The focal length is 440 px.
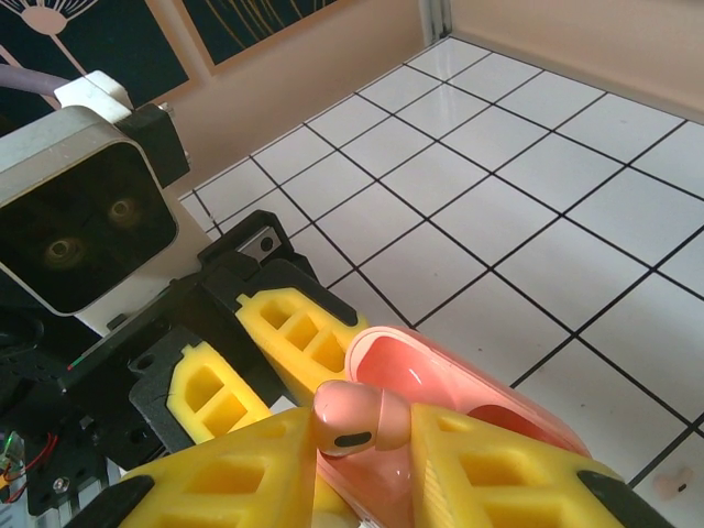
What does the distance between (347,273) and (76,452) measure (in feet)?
1.037

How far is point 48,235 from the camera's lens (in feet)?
0.338

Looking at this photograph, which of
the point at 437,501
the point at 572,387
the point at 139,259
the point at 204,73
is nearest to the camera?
the point at 437,501

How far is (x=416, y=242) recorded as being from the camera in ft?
1.570

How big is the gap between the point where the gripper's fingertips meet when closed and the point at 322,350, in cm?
3.7

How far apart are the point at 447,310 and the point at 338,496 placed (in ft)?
1.075

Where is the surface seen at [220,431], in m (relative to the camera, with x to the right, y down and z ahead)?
(-0.035, 0.044, 0.117)

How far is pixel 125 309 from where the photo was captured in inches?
5.98

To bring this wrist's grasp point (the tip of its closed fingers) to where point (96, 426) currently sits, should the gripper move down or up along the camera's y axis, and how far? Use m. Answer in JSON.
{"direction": "down", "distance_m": 0.019}

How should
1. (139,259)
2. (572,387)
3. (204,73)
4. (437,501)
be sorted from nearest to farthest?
1. (437,501)
2. (139,259)
3. (572,387)
4. (204,73)

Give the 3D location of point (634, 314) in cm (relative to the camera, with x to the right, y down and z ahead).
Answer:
(24.1, 3.9, 36.8)

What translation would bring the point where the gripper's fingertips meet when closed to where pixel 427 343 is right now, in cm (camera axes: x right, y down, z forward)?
(1.5, -1.7, 0.7)

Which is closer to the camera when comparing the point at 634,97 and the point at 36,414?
the point at 36,414

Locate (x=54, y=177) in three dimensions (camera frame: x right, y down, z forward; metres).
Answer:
(-0.067, -0.020, 0.097)

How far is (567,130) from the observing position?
1.726 feet

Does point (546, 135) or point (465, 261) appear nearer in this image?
point (465, 261)

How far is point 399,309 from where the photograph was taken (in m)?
0.431

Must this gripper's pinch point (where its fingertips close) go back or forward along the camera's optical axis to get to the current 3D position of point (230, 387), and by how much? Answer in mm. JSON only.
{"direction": "forward", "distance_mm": 28}

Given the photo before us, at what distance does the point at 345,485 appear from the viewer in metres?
0.100

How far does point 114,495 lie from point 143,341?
8.9 cm

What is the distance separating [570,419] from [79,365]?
0.332m

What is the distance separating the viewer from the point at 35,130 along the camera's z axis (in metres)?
0.105

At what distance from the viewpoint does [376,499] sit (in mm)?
98

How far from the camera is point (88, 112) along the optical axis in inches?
4.36

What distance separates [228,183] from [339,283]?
27.8 cm

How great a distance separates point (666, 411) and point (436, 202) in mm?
295
